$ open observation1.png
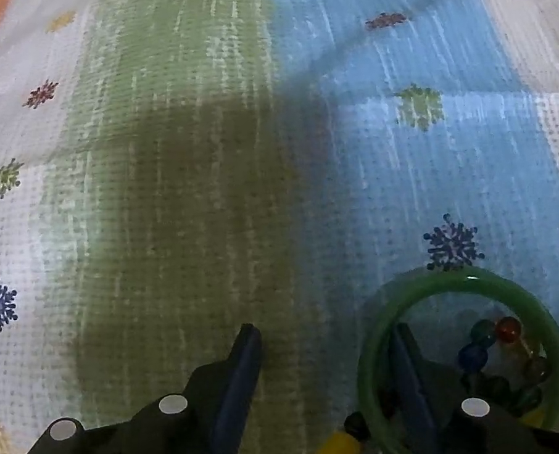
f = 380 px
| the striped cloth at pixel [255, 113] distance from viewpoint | 5.9 inches. |
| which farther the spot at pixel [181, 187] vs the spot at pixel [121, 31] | The spot at pixel [121, 31]. |
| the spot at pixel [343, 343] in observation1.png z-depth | 4.6 inches. |
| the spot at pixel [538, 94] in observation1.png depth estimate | 5.5 inches. |
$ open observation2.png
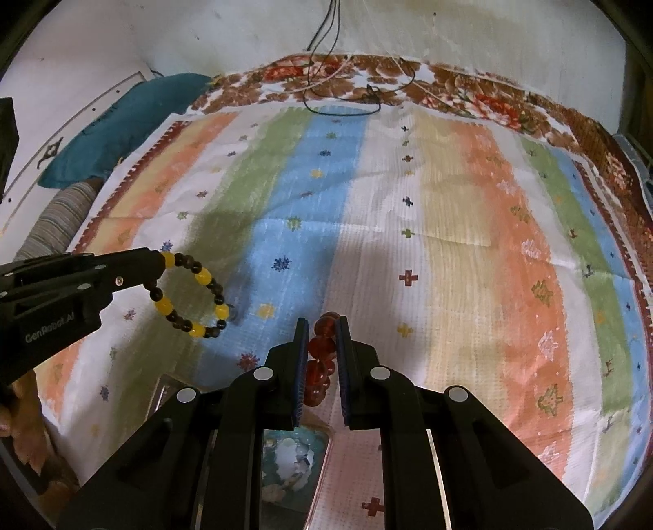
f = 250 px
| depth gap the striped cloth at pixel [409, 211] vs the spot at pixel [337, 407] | 4.4 inches. |
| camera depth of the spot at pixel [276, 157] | 16.2 inches. |
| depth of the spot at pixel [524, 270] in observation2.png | 9.7 inches. |
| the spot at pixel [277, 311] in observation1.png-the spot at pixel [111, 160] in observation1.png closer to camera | The spot at pixel [277, 311] in observation1.png. |
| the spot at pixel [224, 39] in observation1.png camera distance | 6.6 inches. |
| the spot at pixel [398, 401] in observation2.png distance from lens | 2.5 inches. |
